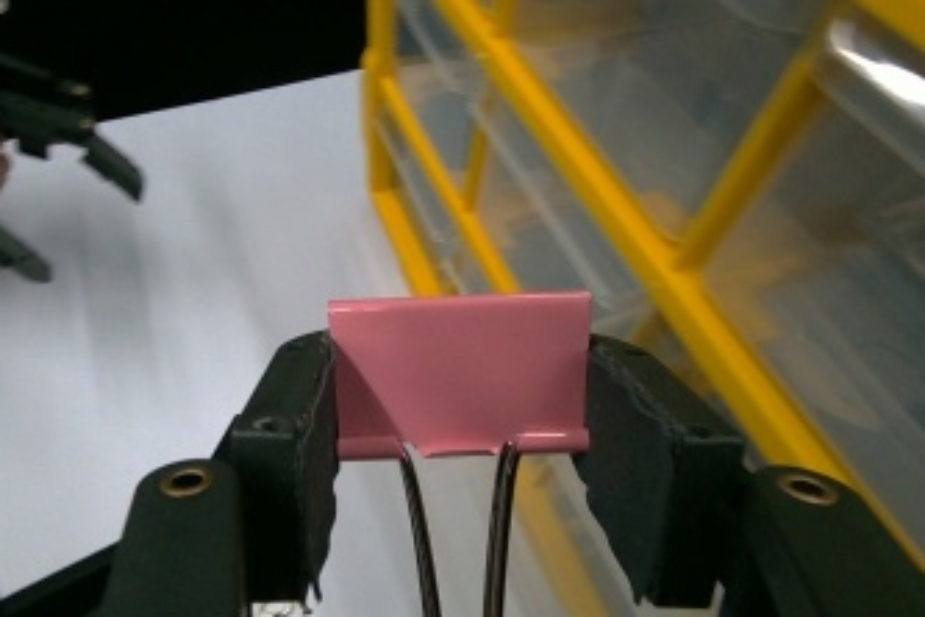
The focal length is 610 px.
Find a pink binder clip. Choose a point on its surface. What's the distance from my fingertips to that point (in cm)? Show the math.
Where the fingertips would meet: pixel (447, 368), depth ≈ 11.2 cm
Pink binder clip: pixel (459, 368), depth ≈ 9.3 cm
Forward = object depth - fingertip depth = 9.3 - 11.2 = -1.9 cm
Right of the fingertips ≈ 0.0 cm
Down from the fingertips ≈ -0.1 cm
Total distance = √(forward² + right² + down²) = √((-1.9)² + 0.0² + (-0.1)²) = 1.9 cm
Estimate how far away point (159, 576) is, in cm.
5.3
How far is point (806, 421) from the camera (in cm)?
15.1
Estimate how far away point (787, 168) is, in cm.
13.7
